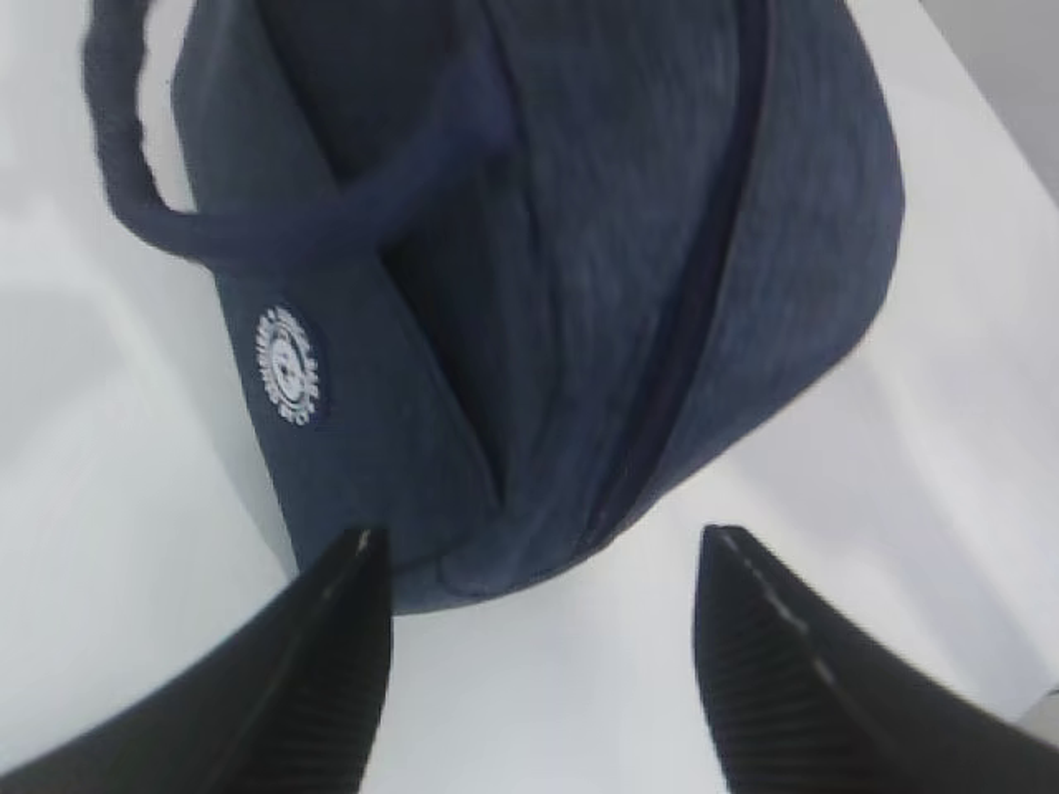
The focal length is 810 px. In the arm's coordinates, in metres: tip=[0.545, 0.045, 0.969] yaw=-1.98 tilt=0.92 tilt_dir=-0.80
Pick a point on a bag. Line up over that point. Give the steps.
Bag: pixel (531, 248)
Where the gripper would land: (268, 691)
Offset right in the image ≈ 0.000 m
Offset up in the image ≈ 0.063 m
Image right, in the arm's axes = (cos(yaw), sin(yaw)) = (cos(-1.98), sin(-1.98)) = (-0.398, -0.917)
Image up, in the arm's axes = (-sin(yaw), cos(yaw)) = (0.917, -0.398)
Move = offset right · image right + offset up · image up = 0.000 · (-0.398, -0.917) + 0.063 · (0.917, -0.398) = (0.058, -0.025) m
New position = tip + move = (0.545, 0.045) + (0.058, -0.025) = (0.603, 0.020) m
Distance to move = √(0.058² + (-0.025)²) = 0.063 m
Lined up before moving (within 0.02 m)? 0.063 ≥ 0.02, so no
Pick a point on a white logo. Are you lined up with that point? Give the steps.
White logo: pixel (288, 364)
Where the gripper would land: (268, 691)
Offset right in the image ≈ -0.023 m (measured parallel to the ground, though from here the point appears right of the landing spot)
Offset up in the image ≈ 0.087 m
Image right, in the arm's axes = (cos(yaw), sin(yaw)) = (cos(-1.98), sin(-1.98)) = (-0.398, -0.917)
Image up, in the arm's axes = (-sin(yaw), cos(yaw)) = (0.917, -0.398)
Move = offset right · image right + offset up · image up = -0.023 · (-0.398, -0.917) + 0.087 · (0.917, -0.398) = (0.089, -0.014) m
New position = tip + move = (0.545, 0.045) + (0.089, -0.014) = (0.634, 0.031) m
Distance to move = √(0.089² + (-0.014)²) = 0.090 m
Lined up (within 0.02 m)? 0.090 ≥ 0.02, so no
